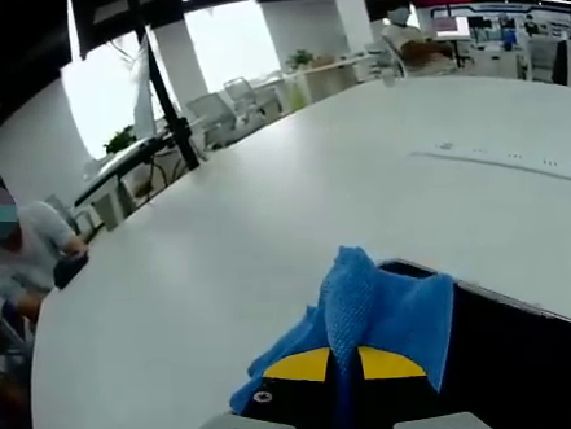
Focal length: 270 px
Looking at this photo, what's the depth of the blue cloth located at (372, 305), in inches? 4.6 inches
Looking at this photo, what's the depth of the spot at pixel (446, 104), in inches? 16.8 inches
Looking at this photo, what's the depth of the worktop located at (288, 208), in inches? 11.3 inches
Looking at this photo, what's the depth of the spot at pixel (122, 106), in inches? 131.5 inches
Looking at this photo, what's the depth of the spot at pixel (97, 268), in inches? 14.4 inches
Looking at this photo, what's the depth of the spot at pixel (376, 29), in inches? 171.1 inches
